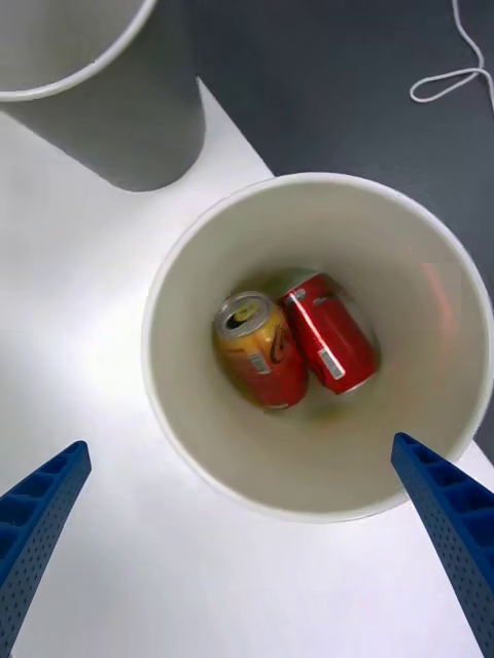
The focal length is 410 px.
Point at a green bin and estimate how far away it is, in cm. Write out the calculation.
Pixel: (174, 412)
Endpoints: (318, 174), (318, 521)
Span in pixels = 521 - 174 = 347 px
True span ≈ 21.0 cm
Distance from the camera = focal length · true span / span in pixels = 410 · 21.0 / 347 = 24.8 cm
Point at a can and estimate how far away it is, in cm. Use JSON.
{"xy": [258, 352], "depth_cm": 35.8}
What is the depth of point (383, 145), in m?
1.107
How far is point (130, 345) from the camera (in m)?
0.502
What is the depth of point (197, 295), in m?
0.320
